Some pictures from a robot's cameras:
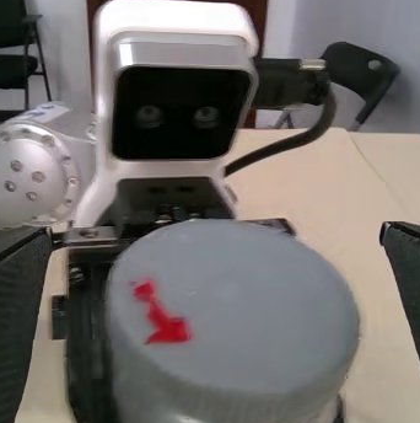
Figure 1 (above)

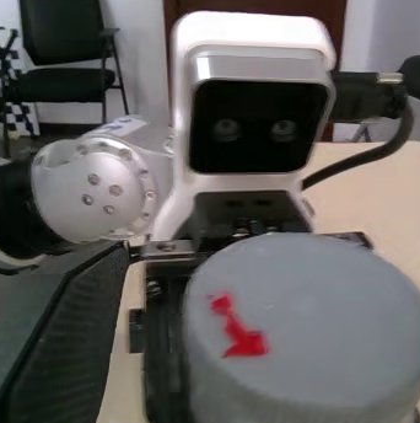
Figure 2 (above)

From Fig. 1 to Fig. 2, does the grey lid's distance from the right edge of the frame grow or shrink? Shrink.
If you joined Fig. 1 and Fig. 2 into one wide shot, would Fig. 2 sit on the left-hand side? Yes.
